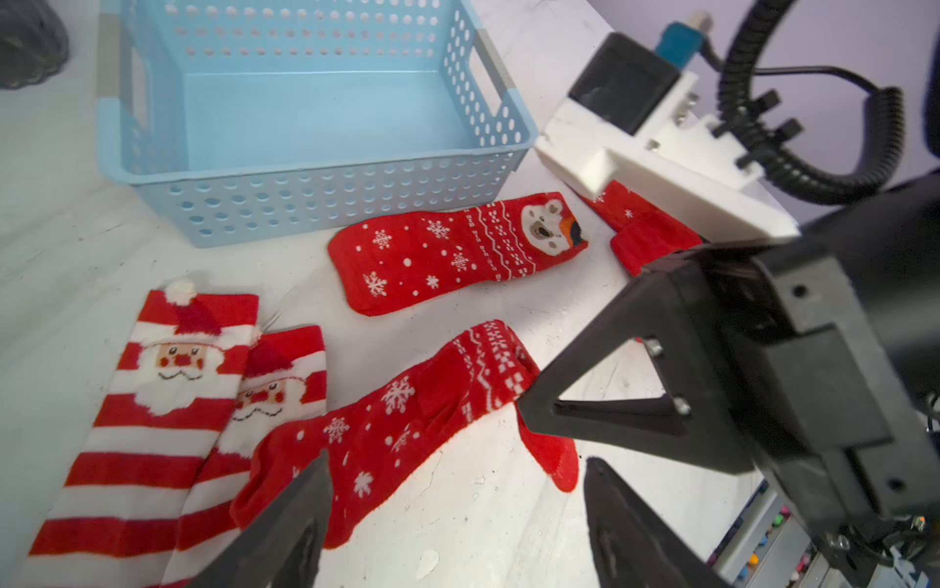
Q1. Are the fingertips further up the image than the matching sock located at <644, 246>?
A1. No.

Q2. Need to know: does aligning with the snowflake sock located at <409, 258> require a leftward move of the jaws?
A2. yes

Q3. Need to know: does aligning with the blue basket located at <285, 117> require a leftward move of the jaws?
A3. yes

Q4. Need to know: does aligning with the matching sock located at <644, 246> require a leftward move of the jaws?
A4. no

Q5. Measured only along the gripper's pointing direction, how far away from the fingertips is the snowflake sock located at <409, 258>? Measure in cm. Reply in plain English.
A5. The gripper's remaining advance to be level with the snowflake sock located at <409, 258> is 21.1cm.

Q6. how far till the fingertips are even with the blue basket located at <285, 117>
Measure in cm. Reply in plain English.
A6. Counting only the direction the gripper points, the blue basket located at <285, 117> is ahead of the jaw tips by 30.2cm.

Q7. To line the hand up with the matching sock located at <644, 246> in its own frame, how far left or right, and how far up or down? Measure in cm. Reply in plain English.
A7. Aligning the claw with the matching sock located at <644, 246> in the gripper's frame takes 19.8cm right and 3.5cm down.

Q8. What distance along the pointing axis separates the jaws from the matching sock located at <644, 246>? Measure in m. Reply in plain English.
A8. The forward offset of the matching sock located at <644, 246> from the gripper's fingertips along the gripper's axis is 0.279m.

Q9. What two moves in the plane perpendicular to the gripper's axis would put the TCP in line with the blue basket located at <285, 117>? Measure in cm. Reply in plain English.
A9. To center the blue basket located at <285, 117> on the tool axis, the gripper moves 17.6cm left and 8.3cm up.

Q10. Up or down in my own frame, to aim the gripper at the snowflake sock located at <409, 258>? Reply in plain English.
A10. In gripper coordinates, the vertical direction toward the snowflake sock located at <409, 258> is down.

